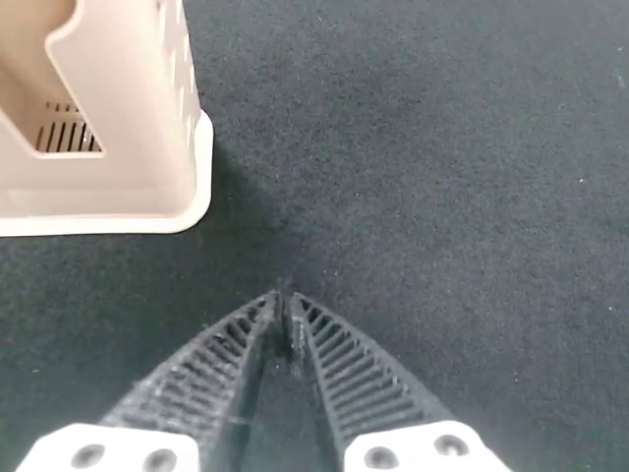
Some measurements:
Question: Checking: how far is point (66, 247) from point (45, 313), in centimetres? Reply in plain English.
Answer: Around 2.8 centimetres, point to point.

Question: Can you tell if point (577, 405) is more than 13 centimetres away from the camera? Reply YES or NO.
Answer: YES

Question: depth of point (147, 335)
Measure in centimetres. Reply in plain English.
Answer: Close to 17.9 centimetres.

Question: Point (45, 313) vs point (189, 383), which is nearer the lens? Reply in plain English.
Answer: That would be point (189, 383).

